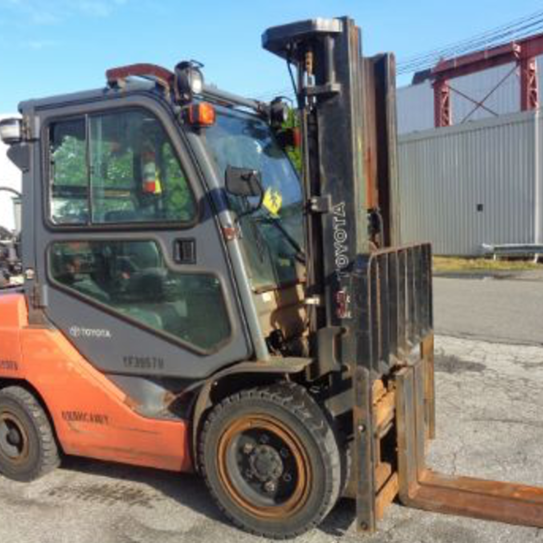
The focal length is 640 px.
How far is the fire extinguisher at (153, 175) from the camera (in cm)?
378.7
